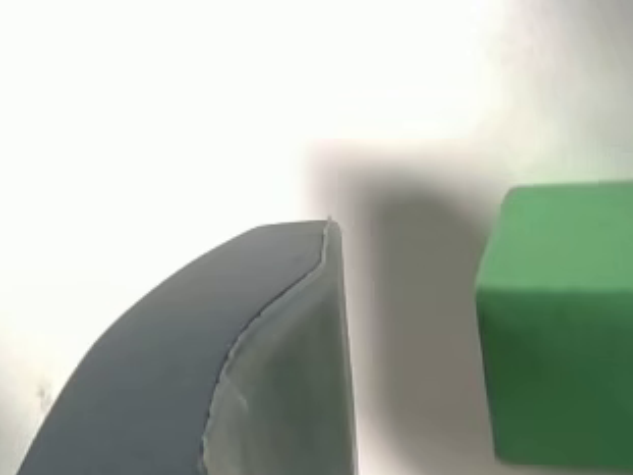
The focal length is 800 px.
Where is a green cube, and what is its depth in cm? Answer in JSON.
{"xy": [603, 276], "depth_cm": 12.7}
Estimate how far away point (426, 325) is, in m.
0.19
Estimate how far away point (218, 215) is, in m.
0.19
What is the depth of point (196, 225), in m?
0.20
